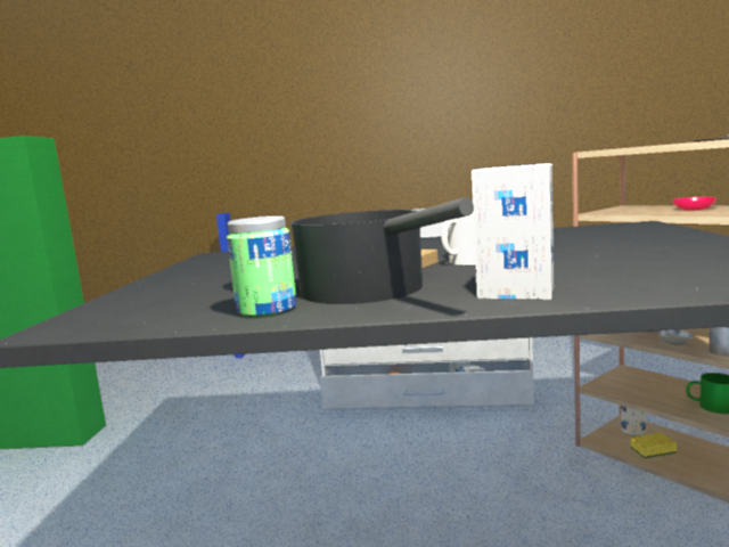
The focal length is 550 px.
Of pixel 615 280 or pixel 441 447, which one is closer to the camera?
pixel 615 280

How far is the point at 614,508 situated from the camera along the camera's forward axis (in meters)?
1.485

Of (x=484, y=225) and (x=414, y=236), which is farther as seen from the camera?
(x=414, y=236)

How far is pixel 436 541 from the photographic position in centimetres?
141.3

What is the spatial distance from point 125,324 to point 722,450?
69.60 inches

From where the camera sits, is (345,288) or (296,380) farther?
(296,380)

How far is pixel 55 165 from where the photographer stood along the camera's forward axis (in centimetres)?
205.1

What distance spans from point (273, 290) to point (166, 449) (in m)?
1.555

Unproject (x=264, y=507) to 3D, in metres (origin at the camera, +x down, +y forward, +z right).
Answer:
(0.690, 1.621, -0.294)

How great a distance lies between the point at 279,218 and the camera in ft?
2.451

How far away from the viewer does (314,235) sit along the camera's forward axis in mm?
776

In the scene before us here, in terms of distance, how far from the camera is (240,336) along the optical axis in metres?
0.687

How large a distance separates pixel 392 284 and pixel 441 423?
1.403 metres

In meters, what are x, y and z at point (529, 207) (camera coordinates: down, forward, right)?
(-0.084, 0.703, 0.211)

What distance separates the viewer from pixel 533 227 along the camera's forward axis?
70.6 cm

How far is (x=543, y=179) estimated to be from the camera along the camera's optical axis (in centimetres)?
68.9

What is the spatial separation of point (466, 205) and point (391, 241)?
17.4 cm
